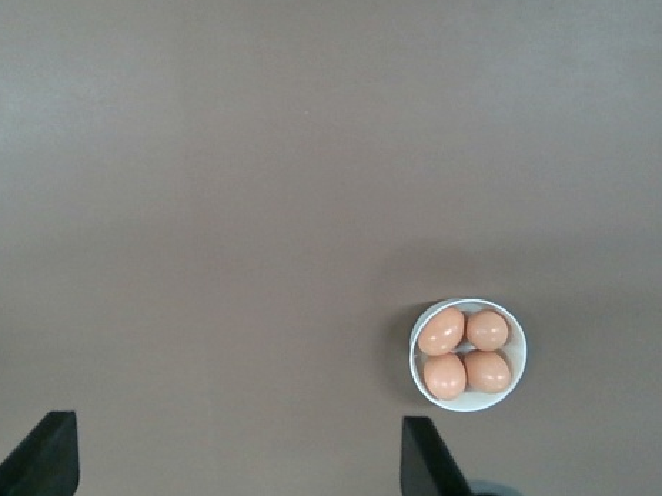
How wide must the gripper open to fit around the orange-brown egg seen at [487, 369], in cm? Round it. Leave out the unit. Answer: 4
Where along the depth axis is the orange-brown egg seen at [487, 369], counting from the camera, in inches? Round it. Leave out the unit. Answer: 22
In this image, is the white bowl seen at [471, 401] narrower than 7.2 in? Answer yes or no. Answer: yes
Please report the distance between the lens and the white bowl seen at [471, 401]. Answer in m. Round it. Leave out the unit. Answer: 0.56
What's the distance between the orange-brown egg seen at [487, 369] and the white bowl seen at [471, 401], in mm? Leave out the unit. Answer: 40
